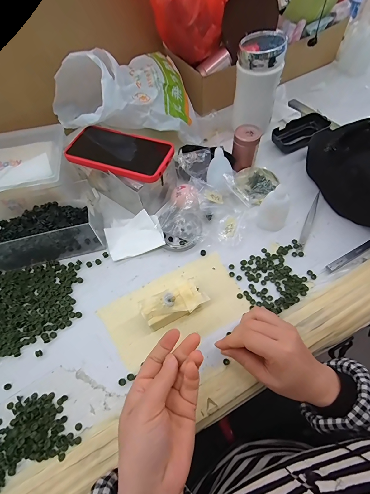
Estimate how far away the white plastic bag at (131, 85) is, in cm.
43.6
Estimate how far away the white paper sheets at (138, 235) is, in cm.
40.4
